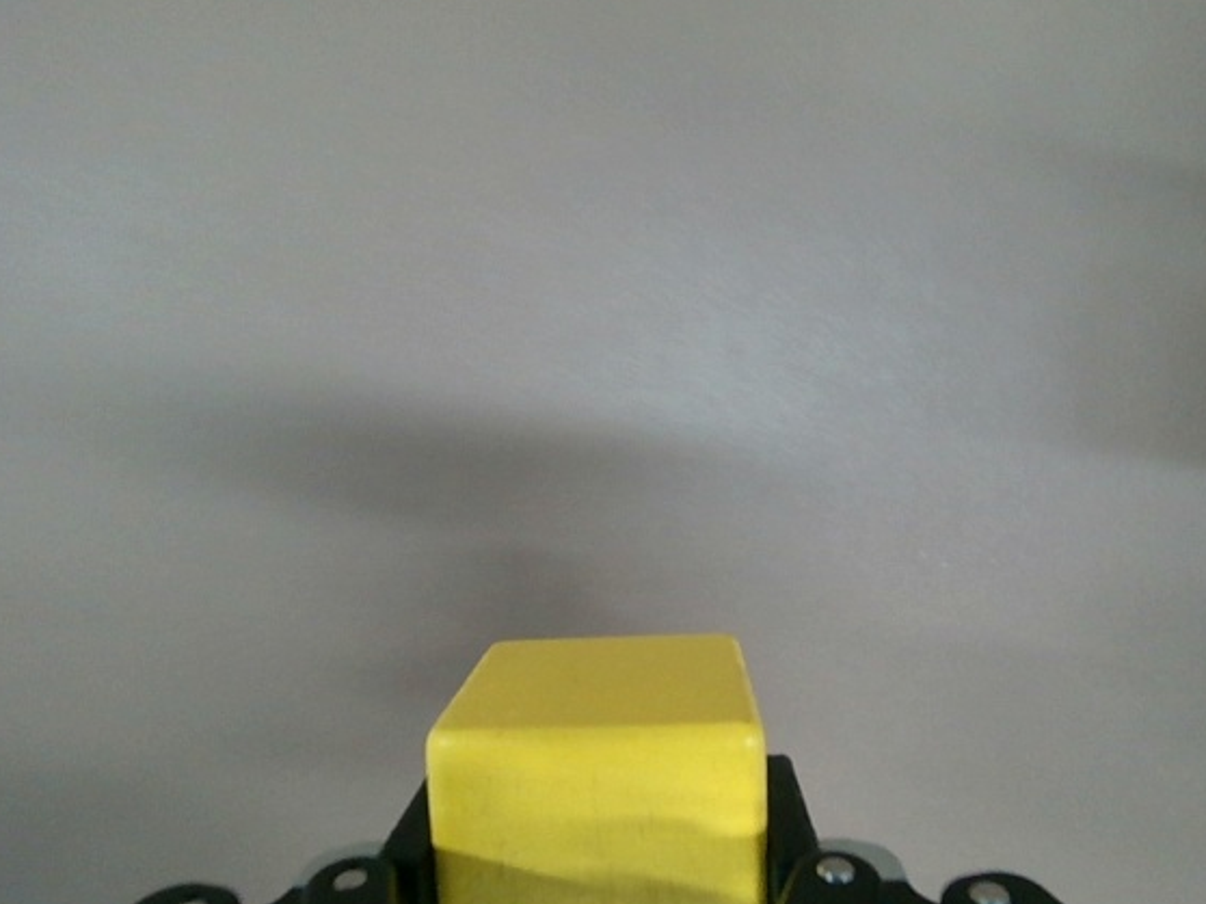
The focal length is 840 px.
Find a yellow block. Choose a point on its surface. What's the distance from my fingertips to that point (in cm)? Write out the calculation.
Where the fingertips would meet: at (613, 794), depth ≈ 16.4 cm
Yellow block: at (599, 762), depth ≈ 12.6 cm
Forward = object depth − fingertip depth = 12.6 − 16.4 = -3.8 cm
Right of the fingertips ≈ 0.0 cm
Down from the fingertips ≈ -1.9 cm
Total distance = √(forward² + right² + down²) = √((-3.8)² + 0.0² + (-1.9)²) = 4.2 cm
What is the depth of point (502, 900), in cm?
12.7
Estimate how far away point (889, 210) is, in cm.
28.7
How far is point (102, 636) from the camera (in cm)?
29.0
